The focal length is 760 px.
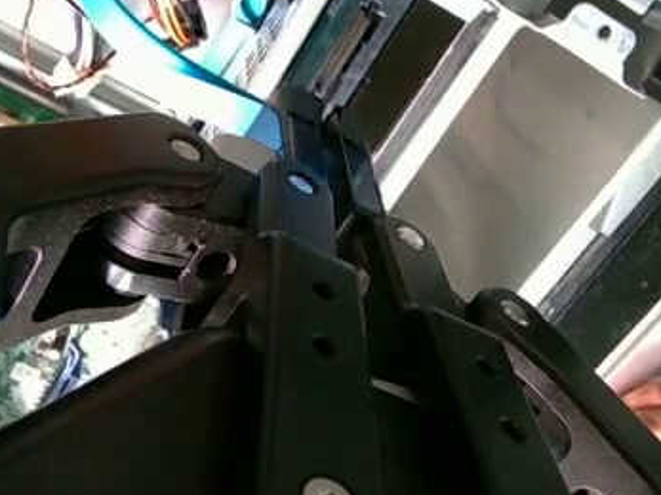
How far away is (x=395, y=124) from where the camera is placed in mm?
177

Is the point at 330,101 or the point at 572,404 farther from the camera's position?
the point at 330,101

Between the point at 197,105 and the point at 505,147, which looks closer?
the point at 197,105

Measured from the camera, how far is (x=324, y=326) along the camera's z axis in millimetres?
89

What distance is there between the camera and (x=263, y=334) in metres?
0.085

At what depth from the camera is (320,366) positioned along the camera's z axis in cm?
8.3

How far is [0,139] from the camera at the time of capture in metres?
0.091

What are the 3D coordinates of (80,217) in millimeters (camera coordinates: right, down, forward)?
(-32, -4, 94)

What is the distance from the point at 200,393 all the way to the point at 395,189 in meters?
0.110

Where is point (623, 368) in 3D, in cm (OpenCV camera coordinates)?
(15.8, 6.5, 42.8)

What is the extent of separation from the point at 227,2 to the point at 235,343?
224mm

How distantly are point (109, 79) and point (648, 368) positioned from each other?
32.2cm

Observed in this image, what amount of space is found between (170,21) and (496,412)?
0.188 m

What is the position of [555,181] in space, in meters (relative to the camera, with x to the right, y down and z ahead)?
(0.065, -0.020, 0.226)

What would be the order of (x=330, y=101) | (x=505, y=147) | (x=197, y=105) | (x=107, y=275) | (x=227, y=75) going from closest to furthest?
(x=107, y=275) < (x=197, y=105) < (x=330, y=101) < (x=227, y=75) < (x=505, y=147)

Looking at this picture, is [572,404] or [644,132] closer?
[572,404]

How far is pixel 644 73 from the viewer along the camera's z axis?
0.163 metres

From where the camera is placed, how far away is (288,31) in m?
0.171

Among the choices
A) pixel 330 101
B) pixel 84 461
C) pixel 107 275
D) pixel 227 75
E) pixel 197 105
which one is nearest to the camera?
pixel 84 461

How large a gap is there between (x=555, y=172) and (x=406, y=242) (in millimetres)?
117

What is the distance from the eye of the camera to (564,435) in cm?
11.4

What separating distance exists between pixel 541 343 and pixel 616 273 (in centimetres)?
6.6

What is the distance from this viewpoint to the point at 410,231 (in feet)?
0.430
